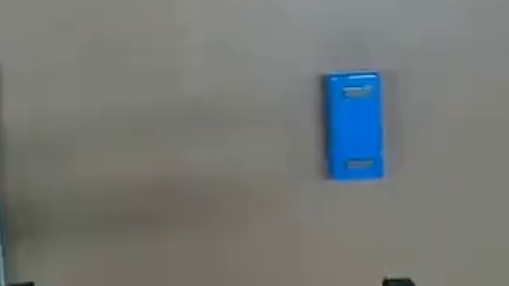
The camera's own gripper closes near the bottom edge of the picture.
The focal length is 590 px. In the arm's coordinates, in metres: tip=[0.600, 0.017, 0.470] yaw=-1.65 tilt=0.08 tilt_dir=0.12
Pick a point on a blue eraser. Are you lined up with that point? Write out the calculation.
Blue eraser: at (354, 92)
Spot straight below the gripper: (248, 113)
Error right in the image ≈ 0.107 m
Error up in the image ≈ 0.023 m
Image right, in the arm's axes = (cos(yaw), sin(yaw)) = (cos(-1.65), sin(-1.65)) = (-0.079, -0.997)
Image up, in the arm's axes = (-sin(yaw), cos(yaw)) = (0.997, -0.079)
Move = error right × image right + error up × image up = 0.107 × (-0.079, -0.997) + 0.023 × (0.997, -0.079) = (0.014, -0.108) m
New position = tip + move = (0.600, 0.017) + (0.014, -0.108) = (0.614, -0.091) m
Distance to move = √(0.014² + (-0.108)²) = 0.109 m
Lined up (within 0.02 m)? 0.109 ≥ 0.02, so no
